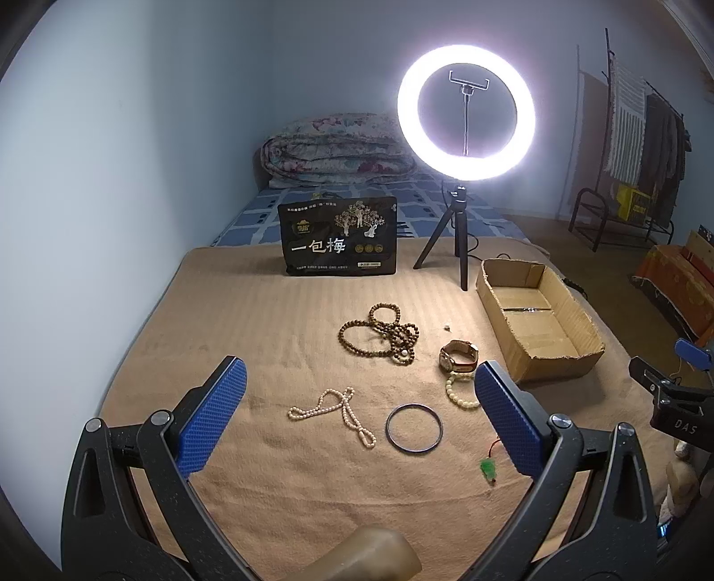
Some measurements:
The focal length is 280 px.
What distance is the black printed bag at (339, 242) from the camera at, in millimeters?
around 558 mm
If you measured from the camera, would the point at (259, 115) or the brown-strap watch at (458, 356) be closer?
the brown-strap watch at (458, 356)
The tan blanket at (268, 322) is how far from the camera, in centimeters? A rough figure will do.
around 46 cm
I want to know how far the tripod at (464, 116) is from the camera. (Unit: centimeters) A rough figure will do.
around 39 cm
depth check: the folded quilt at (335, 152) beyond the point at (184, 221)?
yes
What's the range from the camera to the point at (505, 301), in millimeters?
around 482 mm
